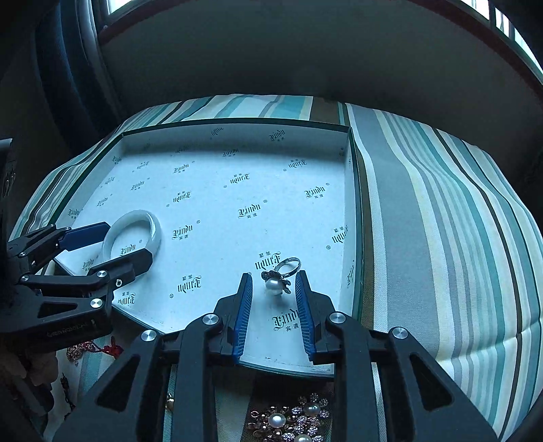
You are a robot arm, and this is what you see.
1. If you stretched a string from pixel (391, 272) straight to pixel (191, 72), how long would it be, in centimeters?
76.3 cm
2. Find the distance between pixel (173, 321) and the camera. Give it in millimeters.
120 mm
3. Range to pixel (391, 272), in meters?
0.133 m
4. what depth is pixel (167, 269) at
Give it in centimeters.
14.3 cm
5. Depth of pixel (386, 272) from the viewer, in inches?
5.2 in
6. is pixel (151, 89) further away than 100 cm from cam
no
